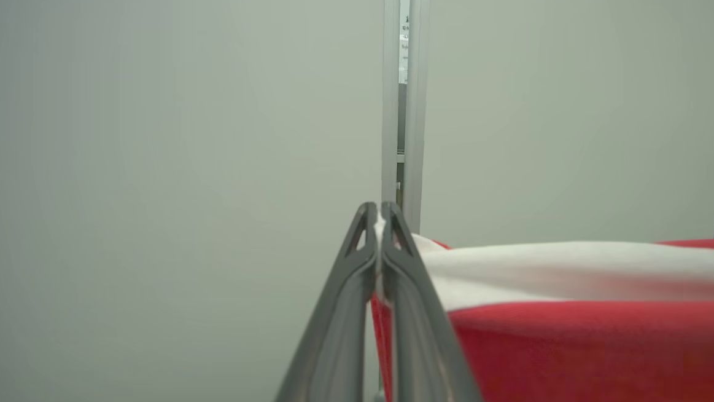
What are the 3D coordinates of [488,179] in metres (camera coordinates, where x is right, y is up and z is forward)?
(0.277, 0.046, 0.616)

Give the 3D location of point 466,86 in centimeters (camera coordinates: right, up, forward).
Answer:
(21.6, 22.6, 57.7)

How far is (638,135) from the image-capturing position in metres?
0.64

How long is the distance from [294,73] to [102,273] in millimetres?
495

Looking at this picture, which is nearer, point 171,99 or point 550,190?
point 171,99

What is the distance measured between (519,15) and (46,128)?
2.847 ft

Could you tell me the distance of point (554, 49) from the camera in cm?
58.1

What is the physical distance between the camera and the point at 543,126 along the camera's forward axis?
0.61 metres

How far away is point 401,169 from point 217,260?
39.1 cm

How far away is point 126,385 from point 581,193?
3.342 ft

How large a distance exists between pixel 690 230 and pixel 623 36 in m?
0.53

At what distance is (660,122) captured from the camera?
0.64m

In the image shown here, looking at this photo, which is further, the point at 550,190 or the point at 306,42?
the point at 550,190

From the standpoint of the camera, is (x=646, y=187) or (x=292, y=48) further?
(x=646, y=187)

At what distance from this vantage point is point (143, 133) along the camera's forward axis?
0.52 metres

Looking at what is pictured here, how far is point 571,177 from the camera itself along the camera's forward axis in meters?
0.64

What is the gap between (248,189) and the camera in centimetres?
55.7

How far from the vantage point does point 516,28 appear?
1.860 feet

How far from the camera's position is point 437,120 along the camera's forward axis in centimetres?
58.3

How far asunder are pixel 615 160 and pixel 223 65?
2.760ft

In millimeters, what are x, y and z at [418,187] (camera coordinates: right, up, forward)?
(124, 28, 598)
